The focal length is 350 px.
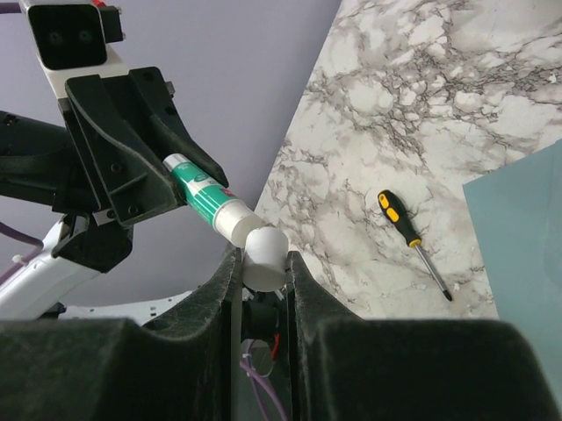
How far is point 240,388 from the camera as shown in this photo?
0.649 metres

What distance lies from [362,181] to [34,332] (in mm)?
503

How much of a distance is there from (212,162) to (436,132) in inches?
13.03

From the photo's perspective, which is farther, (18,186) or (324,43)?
(324,43)

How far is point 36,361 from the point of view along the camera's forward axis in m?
0.032

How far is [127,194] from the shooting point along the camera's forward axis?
227 mm

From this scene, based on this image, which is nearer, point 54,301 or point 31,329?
point 31,329

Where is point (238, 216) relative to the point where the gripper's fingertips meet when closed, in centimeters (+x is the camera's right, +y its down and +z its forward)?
(-1.6, -1.8, 1.6)

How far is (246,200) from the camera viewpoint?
2.691ft

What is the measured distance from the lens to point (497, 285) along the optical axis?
0.325 metres

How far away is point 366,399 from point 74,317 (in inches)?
21.43

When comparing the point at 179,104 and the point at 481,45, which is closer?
the point at 481,45

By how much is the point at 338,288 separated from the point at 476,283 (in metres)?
0.200

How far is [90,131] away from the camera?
0.728ft

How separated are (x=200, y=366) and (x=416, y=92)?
487 millimetres

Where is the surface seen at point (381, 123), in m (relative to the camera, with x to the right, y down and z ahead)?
(0.144, -0.133, 0.507)

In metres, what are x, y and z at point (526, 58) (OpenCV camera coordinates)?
(0.251, -0.160, 0.352)

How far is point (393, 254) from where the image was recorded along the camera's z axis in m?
0.435

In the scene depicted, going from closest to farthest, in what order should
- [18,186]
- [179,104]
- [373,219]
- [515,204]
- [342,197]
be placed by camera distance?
[18,186] → [515,204] → [373,219] → [342,197] → [179,104]

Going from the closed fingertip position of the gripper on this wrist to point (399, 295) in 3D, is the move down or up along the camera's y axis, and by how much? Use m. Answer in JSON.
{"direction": "down", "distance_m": 0.080}

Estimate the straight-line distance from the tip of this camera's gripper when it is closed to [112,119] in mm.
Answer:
139

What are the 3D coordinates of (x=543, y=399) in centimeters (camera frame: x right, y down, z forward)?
(2.2, 1.6, 2.9)

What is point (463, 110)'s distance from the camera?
0.399 meters

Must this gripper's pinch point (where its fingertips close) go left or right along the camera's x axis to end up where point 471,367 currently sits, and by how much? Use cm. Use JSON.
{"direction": "right", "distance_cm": 2.3}

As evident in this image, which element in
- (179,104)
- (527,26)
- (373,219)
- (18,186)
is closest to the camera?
(18,186)

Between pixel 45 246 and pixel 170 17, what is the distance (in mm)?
463

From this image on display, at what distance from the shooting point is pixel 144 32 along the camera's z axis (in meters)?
0.604
